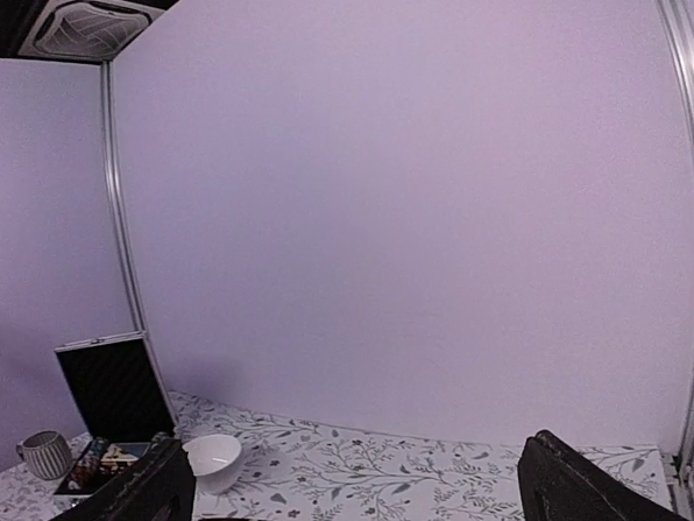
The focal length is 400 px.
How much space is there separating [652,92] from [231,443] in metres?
0.79

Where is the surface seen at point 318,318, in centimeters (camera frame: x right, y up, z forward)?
(-4.9, -10.0, 67.7)

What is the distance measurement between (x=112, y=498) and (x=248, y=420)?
0.78 m

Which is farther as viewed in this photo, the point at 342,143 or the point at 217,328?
the point at 217,328

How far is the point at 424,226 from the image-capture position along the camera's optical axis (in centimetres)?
55.3

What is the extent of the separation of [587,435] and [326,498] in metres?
0.39

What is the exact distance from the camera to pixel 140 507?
2.60 inches

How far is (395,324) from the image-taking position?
1.985 feet

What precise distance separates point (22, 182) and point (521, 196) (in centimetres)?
102.5

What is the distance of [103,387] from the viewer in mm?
637

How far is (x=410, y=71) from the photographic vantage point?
518 mm

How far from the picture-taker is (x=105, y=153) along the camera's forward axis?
0.91 m

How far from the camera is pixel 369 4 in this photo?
524 millimetres

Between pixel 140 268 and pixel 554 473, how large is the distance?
105.1cm

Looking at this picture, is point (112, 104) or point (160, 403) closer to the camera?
point (160, 403)

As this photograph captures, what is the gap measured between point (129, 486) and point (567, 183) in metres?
0.52

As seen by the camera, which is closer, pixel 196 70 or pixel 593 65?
pixel 593 65

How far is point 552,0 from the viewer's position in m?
0.40

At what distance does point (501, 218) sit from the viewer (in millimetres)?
497

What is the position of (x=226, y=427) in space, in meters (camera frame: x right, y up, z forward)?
(-0.251, -0.346, 0.752)

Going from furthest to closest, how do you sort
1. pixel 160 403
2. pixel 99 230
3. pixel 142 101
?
pixel 99 230 > pixel 142 101 > pixel 160 403

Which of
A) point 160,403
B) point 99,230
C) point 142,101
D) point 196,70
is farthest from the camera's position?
point 99,230

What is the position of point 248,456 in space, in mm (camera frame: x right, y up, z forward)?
(-175, -347, 633)
